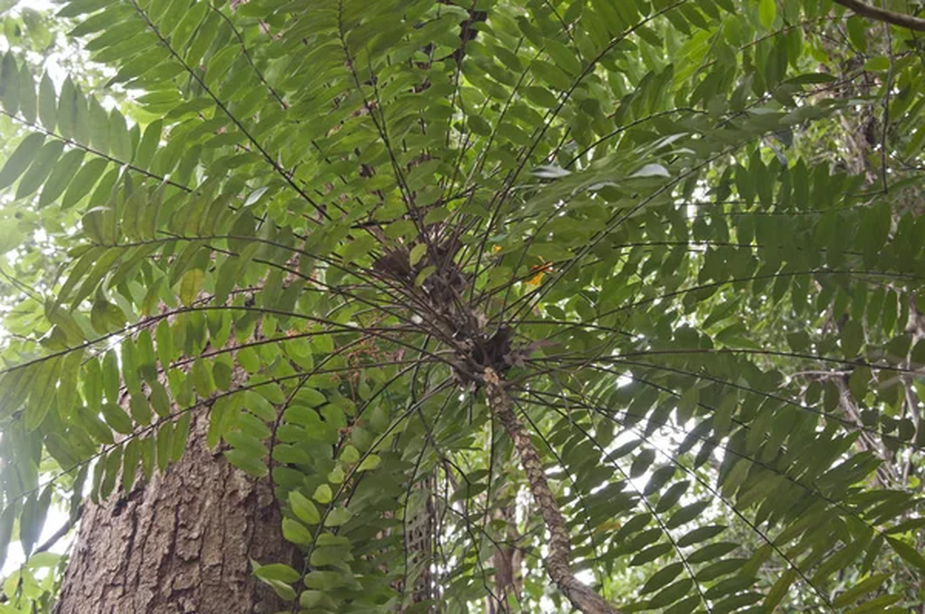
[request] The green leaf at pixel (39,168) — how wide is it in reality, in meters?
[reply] The green leaf at pixel (39,168): about 0.03 m.
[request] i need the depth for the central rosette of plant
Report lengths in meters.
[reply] 2.12 m from the camera.
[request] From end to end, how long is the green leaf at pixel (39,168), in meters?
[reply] Maybe 0.12 m.
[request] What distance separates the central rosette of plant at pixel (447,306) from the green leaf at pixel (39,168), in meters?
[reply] That's roughly 0.74 m.
